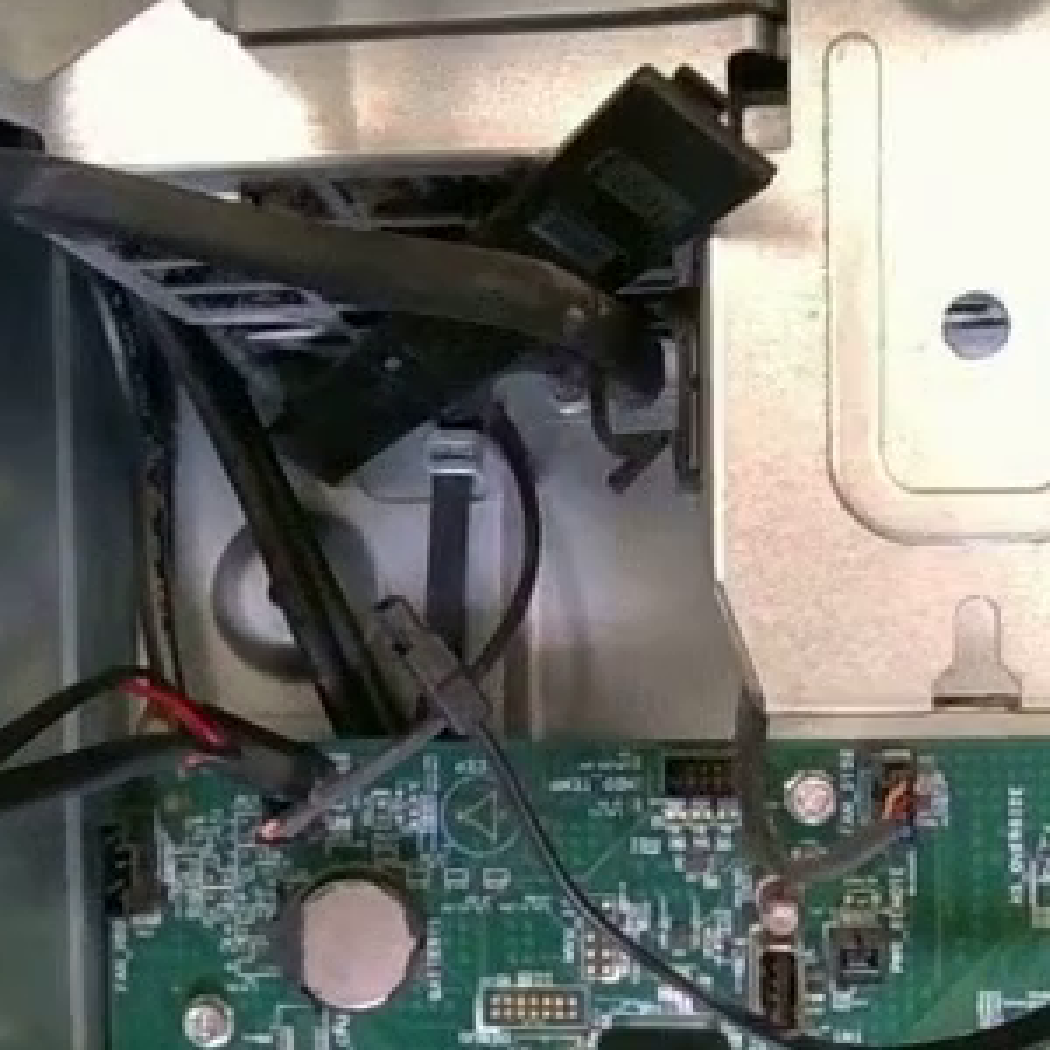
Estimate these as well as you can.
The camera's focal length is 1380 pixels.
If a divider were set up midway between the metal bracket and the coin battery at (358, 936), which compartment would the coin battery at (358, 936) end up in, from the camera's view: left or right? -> left
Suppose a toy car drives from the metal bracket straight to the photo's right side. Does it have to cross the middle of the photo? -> no
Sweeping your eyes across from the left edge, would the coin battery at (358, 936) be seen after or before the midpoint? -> before
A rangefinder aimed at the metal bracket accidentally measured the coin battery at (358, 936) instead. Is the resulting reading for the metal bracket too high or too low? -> too high
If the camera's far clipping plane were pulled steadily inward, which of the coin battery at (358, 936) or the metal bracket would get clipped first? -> the coin battery
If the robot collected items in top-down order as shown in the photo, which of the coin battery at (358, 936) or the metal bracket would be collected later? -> the coin battery
